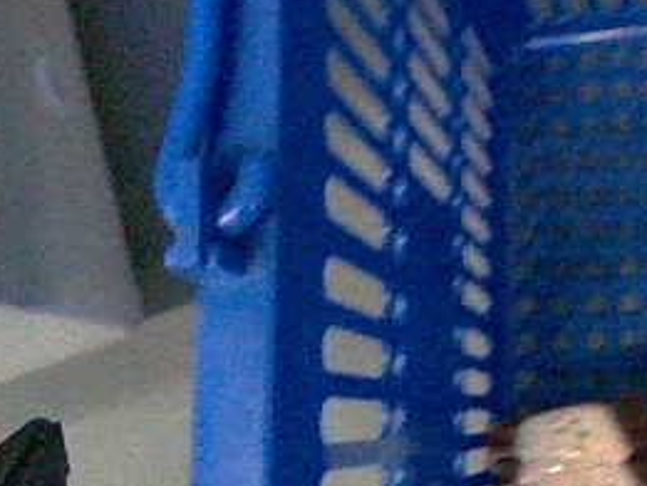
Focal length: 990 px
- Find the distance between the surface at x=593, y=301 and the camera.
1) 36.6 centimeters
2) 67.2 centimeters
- 1)
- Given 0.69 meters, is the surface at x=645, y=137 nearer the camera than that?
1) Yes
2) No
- 1)
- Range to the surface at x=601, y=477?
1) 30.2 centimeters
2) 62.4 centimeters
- 1)
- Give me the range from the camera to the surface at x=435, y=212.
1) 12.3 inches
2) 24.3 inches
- 1)
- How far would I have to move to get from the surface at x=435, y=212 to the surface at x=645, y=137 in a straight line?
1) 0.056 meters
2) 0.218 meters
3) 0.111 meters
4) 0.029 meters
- 3)
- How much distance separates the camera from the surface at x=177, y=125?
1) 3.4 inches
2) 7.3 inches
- 2)
